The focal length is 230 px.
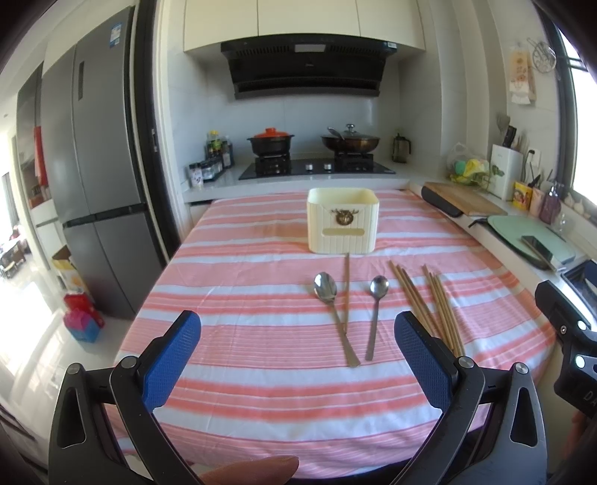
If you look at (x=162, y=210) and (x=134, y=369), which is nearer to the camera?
(x=134, y=369)

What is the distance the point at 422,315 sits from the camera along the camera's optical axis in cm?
34.3

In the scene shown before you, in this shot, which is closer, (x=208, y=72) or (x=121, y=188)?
(x=121, y=188)

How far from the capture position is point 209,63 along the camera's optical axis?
3.323ft

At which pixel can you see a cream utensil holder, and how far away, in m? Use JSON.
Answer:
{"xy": [343, 220], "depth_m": 0.487}

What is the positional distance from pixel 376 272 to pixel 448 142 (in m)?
0.95

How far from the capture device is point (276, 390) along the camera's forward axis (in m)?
0.25

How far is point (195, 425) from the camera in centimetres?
20.1

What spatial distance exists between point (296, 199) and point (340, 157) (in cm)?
43.8

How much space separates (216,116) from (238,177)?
0.57 metres

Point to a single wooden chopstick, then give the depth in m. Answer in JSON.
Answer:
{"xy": [347, 291], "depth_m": 0.417}

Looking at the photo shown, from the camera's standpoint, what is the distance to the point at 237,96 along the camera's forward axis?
3.660ft

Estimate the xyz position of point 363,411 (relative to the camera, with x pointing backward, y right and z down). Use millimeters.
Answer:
(-217, 81, 199)

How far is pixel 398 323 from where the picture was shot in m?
0.10

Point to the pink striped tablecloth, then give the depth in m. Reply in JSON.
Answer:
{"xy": [243, 335], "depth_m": 0.339}

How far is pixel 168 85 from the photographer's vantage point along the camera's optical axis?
2.202ft

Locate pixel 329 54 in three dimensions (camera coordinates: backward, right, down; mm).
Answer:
(-915, 177, -1040)

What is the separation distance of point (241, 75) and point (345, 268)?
119.5 cm

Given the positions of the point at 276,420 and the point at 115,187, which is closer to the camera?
the point at 276,420

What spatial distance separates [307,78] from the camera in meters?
1.05

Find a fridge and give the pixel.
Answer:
(89, 179)
